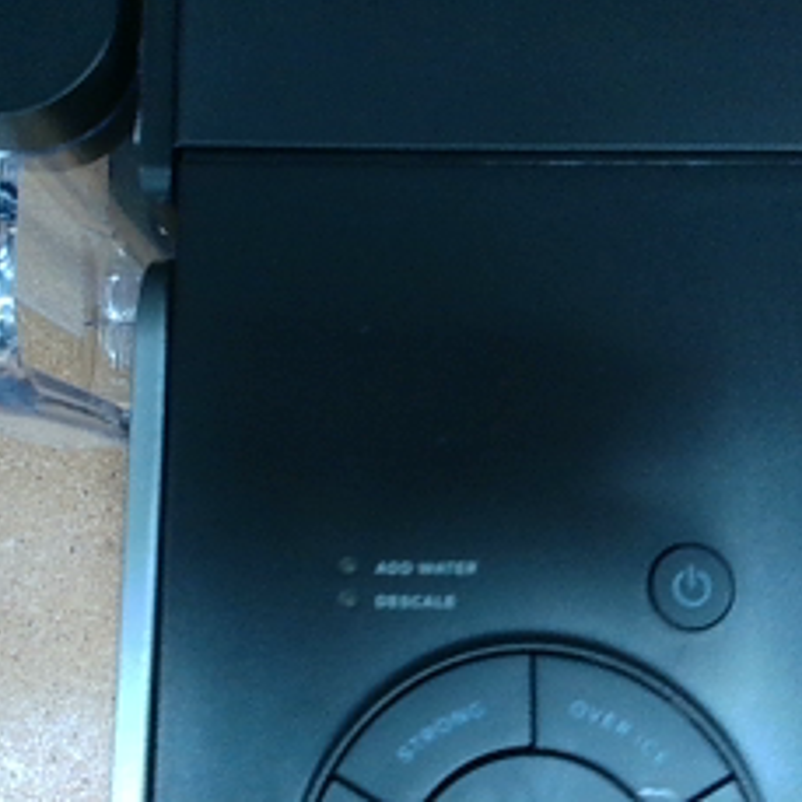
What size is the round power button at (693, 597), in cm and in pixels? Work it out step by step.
Real span: about 1.2 cm
Opposite edges: (693, 548), (693, 628)
Apparent span = 628 - 548 = 80 px
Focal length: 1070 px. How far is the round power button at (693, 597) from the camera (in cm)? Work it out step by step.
Distance from the camera = focal length * real span / apparent span = 1070 * 1.2 / 80 = 16.1 cm
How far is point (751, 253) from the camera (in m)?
0.164
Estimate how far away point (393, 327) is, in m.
0.162
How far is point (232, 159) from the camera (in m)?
0.166
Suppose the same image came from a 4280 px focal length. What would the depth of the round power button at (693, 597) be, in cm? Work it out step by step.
Distance from the camera = focal length * real span / apparent span = 4280 * 1.2 / 80 = 64.2 cm
